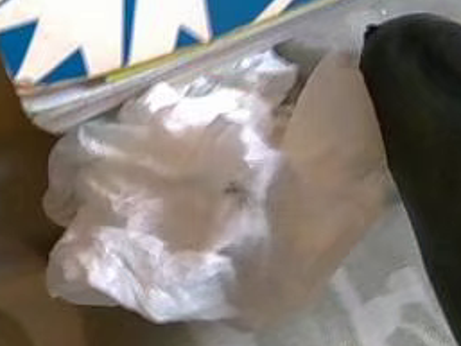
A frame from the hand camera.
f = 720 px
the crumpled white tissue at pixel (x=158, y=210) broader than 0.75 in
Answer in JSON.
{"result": true}
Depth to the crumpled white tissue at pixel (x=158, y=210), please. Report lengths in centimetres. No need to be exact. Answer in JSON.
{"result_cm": 10}
